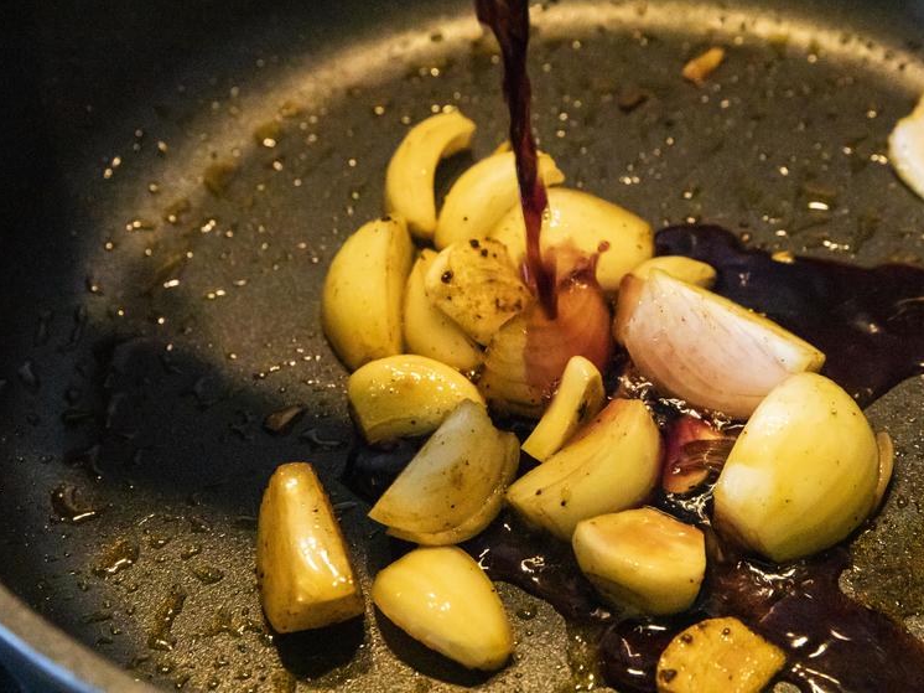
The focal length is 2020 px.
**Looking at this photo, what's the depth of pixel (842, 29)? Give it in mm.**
approx. 504 mm

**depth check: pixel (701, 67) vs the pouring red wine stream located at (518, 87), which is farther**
pixel (701, 67)

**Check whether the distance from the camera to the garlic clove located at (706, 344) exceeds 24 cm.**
yes

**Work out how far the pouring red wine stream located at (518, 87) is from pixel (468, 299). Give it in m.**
approx. 0.048 m

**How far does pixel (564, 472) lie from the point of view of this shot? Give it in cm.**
approx. 39.7 cm

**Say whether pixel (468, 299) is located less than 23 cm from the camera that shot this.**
no

